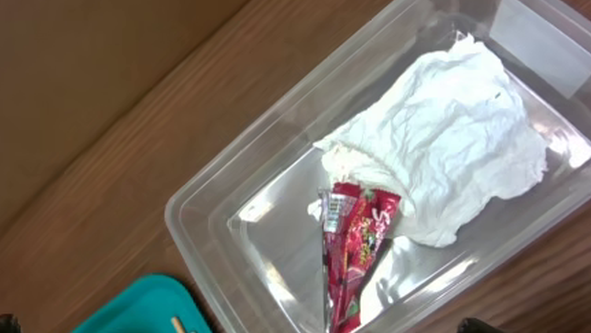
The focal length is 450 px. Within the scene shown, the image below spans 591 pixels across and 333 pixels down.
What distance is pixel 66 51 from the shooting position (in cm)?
41.1

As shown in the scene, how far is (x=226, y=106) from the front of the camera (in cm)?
49.3

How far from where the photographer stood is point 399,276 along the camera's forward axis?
1.338 feet

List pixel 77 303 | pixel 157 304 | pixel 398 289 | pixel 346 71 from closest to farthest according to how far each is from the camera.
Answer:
pixel 346 71 < pixel 398 289 < pixel 157 304 < pixel 77 303

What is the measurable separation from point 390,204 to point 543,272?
0.438ft

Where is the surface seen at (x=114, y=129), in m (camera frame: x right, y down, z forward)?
(-0.225, -0.046, 0.530)

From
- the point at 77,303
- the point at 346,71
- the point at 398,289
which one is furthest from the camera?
the point at 77,303

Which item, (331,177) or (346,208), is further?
(331,177)

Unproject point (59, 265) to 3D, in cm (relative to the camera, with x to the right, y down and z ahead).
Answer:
(-29.0, 12.2, 51.1)

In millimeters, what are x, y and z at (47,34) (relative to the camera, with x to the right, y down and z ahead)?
(-227, -121, 383)

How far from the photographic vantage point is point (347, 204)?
37.9cm

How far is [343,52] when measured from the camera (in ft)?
1.154

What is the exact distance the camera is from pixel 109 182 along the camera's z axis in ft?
1.692

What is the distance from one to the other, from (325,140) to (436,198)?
113 millimetres

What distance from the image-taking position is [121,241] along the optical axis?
49.4 centimetres

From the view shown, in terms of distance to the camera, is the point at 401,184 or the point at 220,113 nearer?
the point at 401,184

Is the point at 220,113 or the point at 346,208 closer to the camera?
the point at 346,208

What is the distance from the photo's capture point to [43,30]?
0.379 meters

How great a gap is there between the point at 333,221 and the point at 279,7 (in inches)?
10.17

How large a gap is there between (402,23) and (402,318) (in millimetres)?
249

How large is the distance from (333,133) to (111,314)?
0.312 metres

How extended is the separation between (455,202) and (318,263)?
0.134 meters

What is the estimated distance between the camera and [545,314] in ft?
1.225
